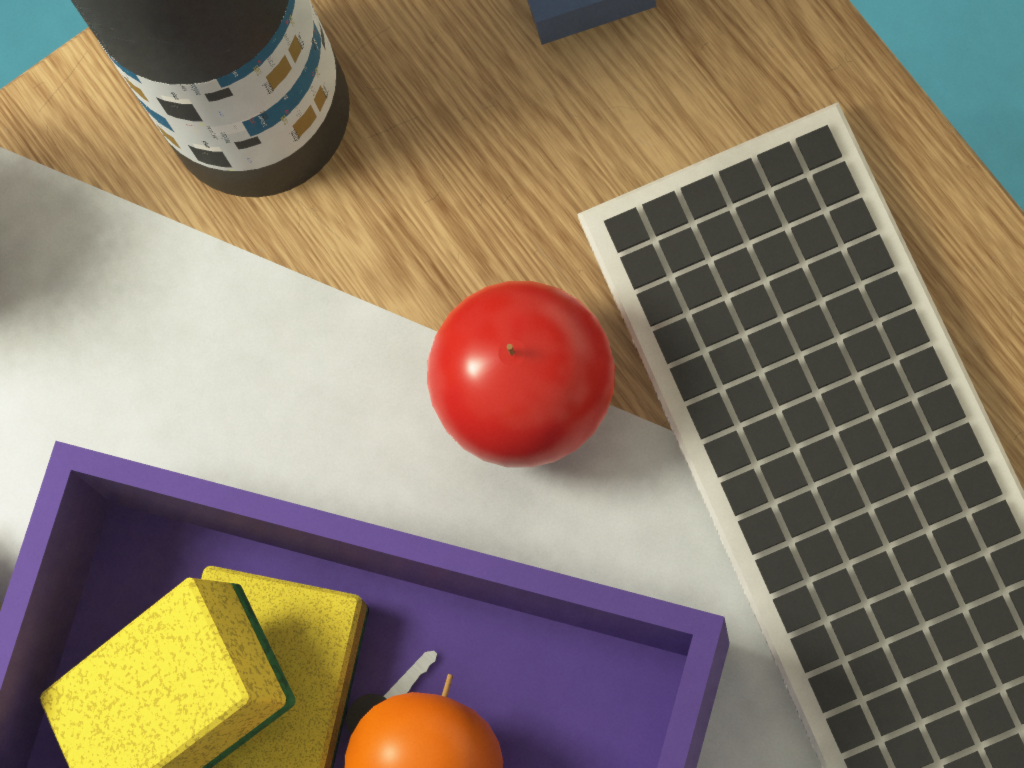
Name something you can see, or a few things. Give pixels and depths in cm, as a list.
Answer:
- sponge [172,685]: 119.2 cm

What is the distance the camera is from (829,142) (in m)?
1.287

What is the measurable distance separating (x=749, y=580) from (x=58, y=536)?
30.3cm

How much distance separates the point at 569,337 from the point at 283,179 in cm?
17.5

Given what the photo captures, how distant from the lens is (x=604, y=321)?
1.296 meters

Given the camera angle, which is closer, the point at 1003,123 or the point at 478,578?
the point at 478,578

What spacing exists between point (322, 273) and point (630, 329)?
149 mm

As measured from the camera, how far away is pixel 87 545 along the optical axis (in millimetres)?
1277

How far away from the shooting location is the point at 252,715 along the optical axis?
118.9 centimetres

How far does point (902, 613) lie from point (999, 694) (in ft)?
0.177

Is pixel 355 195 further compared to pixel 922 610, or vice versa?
pixel 355 195

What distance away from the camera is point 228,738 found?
1199 millimetres

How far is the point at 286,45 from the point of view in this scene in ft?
3.933

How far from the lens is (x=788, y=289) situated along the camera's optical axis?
127.2 cm

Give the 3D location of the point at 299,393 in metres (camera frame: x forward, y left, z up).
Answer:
(1.302, 0.098, -0.004)

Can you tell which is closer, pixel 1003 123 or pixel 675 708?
pixel 675 708

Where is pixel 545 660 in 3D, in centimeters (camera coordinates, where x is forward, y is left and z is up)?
(125.7, -1.5, -12.3)

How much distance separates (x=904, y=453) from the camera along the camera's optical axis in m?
1.249
